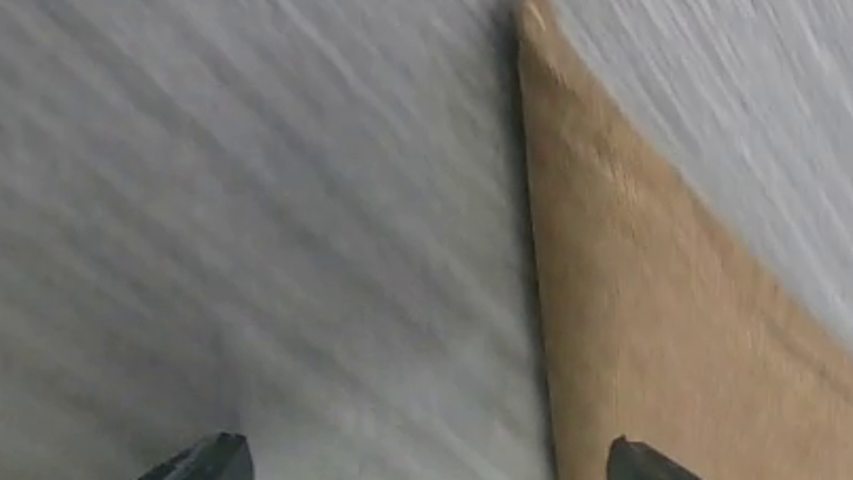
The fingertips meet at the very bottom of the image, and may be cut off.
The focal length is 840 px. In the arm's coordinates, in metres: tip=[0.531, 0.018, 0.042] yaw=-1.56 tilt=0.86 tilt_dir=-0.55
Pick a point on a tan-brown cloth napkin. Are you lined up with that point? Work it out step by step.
Tan-brown cloth napkin: pixel (682, 351)
Where the gripper would land if lowered straight down: (368, 435)
Error right in the picture: about 0.083 m
Error up in the picture: about 0.011 m
Picture right, in the arm's axes = (cos(yaw), sin(yaw)) = (cos(-1.56), sin(-1.56)) = (0.011, -1.000)
Picture up, in the arm's axes = (-sin(yaw), cos(yaw)) = (1.000, 0.011)
Move = error right * picture right + error up * picture up = 0.083 * (0.011, -1.000) + 0.011 * (1.000, 0.011) = (0.012, -0.083) m
New position = tip + move = (0.531, 0.018) + (0.012, -0.083) = (0.543, -0.065) m
Length of the move = sqrt(0.012^2 + (-0.083)^2) = 0.084 m
Lined up (within 0.02 m)? 0.084 >= 0.02, so no
